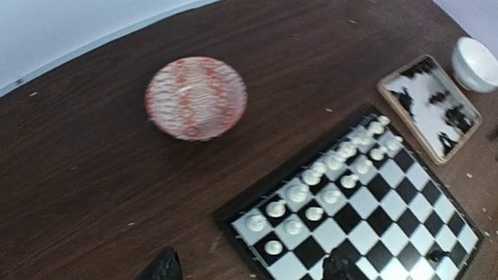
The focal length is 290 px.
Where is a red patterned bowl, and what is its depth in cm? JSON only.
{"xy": [196, 94], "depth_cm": 39.5}
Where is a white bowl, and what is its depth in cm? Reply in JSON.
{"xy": [487, 76], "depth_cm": 46.3}
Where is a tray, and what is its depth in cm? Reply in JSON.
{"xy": [419, 90], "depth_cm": 46.7}
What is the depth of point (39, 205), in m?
0.300
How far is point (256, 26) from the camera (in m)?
0.496
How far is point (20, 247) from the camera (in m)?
0.267
